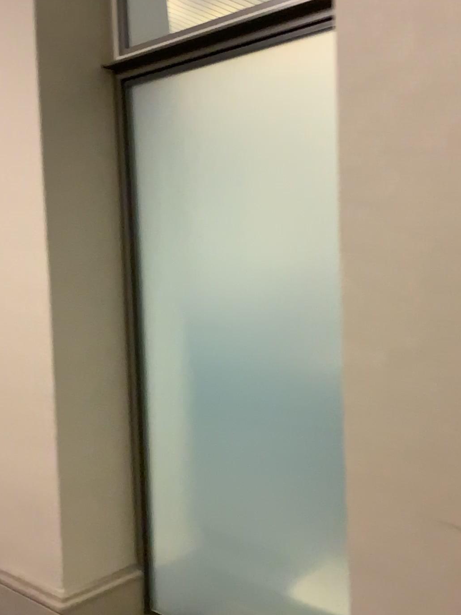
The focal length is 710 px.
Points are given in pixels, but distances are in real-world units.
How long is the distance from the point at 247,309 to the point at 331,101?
2.36 ft

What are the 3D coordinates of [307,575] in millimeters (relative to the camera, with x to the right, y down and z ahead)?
(244, 843, 2266)

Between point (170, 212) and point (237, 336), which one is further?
point (170, 212)

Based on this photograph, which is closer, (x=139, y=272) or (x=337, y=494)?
(x=337, y=494)

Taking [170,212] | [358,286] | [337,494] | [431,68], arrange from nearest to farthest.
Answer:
[431,68], [358,286], [337,494], [170,212]

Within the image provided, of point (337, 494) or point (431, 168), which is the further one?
point (337, 494)

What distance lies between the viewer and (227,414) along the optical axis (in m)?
2.47

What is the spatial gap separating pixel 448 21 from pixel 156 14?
53.8 inches

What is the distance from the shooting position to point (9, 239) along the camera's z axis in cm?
263

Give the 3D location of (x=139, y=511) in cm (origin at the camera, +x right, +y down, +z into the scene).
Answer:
(-36, 81, 285)

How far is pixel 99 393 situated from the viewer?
2731 mm

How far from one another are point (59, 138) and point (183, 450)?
1203mm

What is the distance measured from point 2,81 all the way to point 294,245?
4.12ft

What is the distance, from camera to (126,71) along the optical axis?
2643 mm

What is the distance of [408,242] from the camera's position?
155cm

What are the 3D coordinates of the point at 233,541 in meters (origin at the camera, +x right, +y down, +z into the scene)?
(0.01, 0.81, 2.48)

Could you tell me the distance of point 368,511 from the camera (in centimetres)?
168

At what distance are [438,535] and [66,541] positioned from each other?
1507mm

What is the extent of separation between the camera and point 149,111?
2607 mm

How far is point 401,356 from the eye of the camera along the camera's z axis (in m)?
1.59

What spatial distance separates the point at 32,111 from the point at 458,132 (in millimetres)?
1614

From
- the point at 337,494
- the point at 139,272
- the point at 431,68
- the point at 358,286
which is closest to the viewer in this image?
the point at 431,68

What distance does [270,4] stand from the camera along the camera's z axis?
84.7 inches
